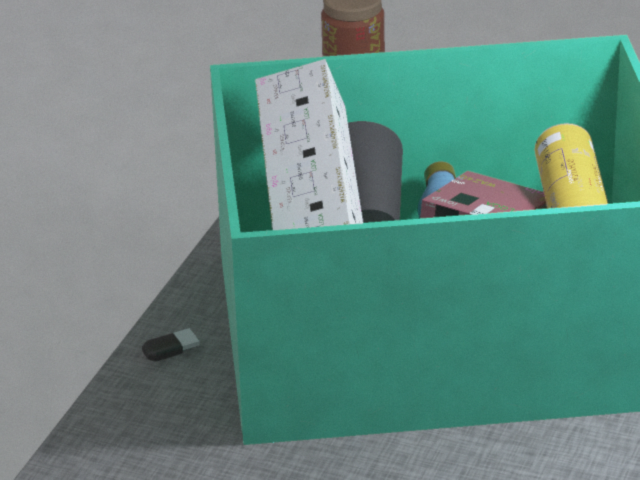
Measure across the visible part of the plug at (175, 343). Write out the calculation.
Real span ≈ 5.2 cm
Edge pixels: (144, 353), (196, 337)
Apparent span = √((196 − 144)² + (353 − 337)²) = 54 px
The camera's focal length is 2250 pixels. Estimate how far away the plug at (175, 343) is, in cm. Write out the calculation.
Distance = focal length × real span / apparent span = 2250 × 5.2 / 54 = 216.7 cm
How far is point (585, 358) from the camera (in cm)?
198.5
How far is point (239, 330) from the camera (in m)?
1.93
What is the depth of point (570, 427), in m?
2.01
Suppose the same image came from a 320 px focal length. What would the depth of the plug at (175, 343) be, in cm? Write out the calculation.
Distance = focal length × real span / apparent span = 320 × 5.2 / 54 = 30.8 cm
